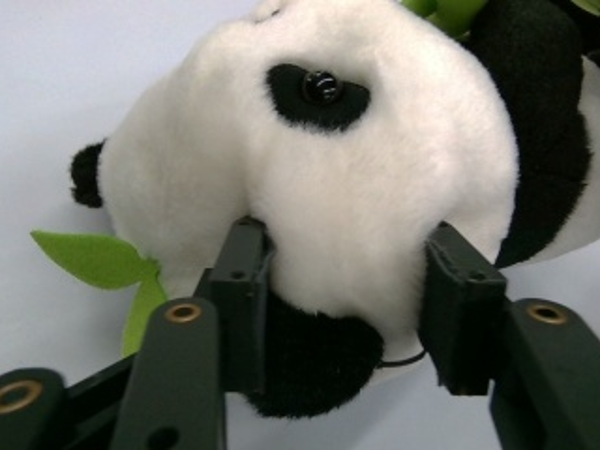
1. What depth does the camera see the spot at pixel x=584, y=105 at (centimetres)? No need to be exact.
approx. 13 centimetres
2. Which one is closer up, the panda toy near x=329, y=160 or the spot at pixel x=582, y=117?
the panda toy near x=329, y=160
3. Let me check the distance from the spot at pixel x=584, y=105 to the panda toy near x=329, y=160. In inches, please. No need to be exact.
approx. 4 inches
